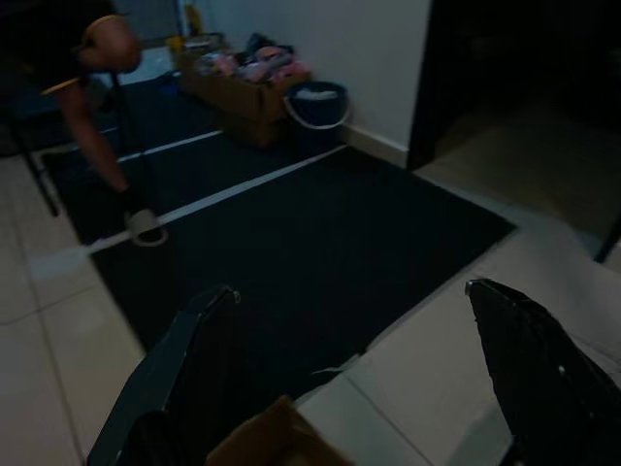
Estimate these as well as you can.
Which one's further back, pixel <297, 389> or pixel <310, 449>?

pixel <297, 389>

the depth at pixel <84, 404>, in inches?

around 34.5 in

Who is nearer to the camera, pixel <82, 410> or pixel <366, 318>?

pixel <82, 410>

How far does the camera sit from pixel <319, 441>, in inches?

around 26.3 in

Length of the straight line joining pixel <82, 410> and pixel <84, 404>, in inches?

around 0.5 in

